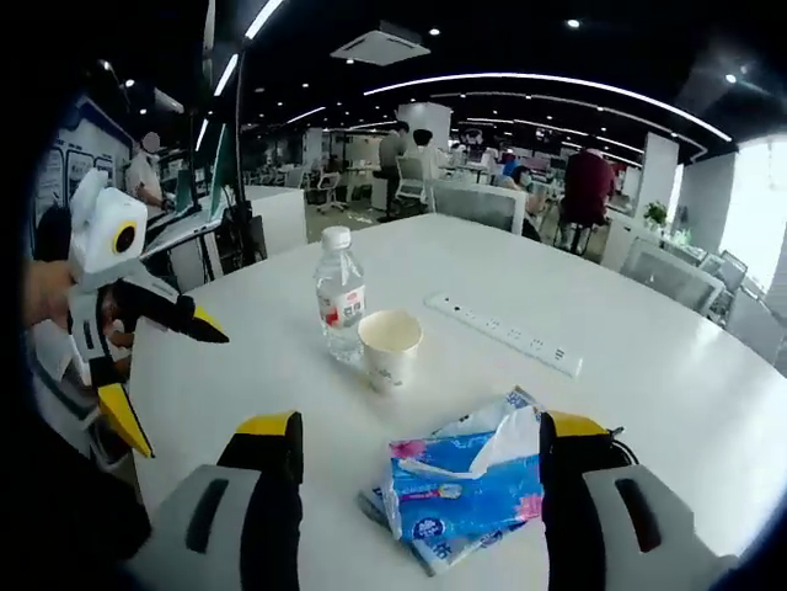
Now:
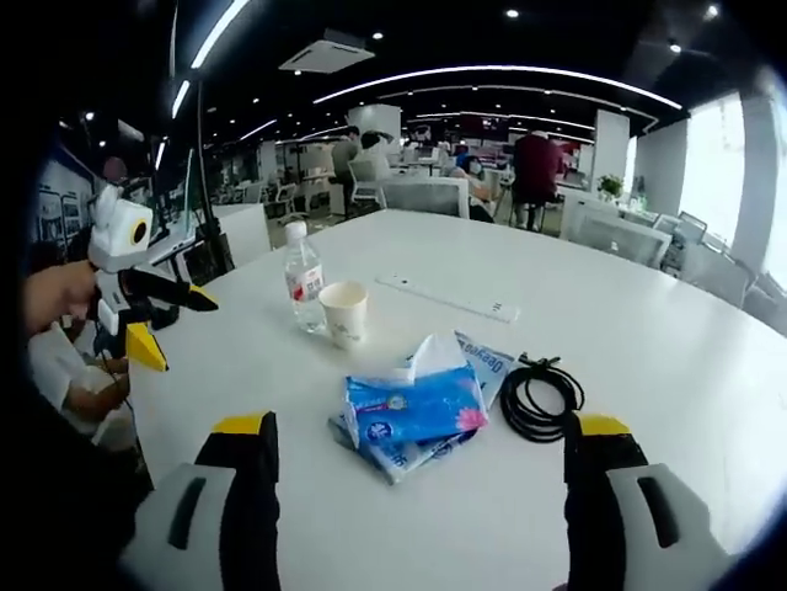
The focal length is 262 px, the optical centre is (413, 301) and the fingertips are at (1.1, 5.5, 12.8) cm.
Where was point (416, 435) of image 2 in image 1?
[470, 530]
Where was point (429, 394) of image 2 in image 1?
[489, 482]
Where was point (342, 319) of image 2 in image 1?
[386, 364]
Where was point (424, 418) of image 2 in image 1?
[481, 510]
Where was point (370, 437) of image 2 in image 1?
[416, 536]
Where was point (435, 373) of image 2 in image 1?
[505, 462]
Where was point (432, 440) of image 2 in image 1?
[485, 532]
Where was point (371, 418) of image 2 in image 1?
[420, 511]
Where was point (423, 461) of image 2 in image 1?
[470, 552]
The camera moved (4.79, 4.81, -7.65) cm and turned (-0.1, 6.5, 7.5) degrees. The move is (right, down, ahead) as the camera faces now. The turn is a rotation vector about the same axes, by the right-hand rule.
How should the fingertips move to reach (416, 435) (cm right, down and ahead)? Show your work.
In image 1: (470, 530)
Lens distortion: too large to triangulate
Estimated depth ≈ 22.9 cm
Right of the camera ≈ 0.2 cm
Down from the camera ≈ 12.9 cm
Offset = (right, down, depth) − fingertips = (0.2, 12.9, 22.9) − (1.1, 5.5, 12.8) = (-0.9, 7.4, 10.1) cm
Between the fingers? no
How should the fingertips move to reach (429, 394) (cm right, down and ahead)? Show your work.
In image 1: (489, 482)
Lens distortion: too large to triangulate
Estimated depth ≈ 25.3 cm
Right of the camera ≈ 1.6 cm
Down from the camera ≈ 9.5 cm
Offset = (right, down, depth) − fingertips = (1.6, 9.5, 25.3) − (1.1, 5.5, 12.8) = (0.5, 4.0, 12.5) cm
Between the fingers? no
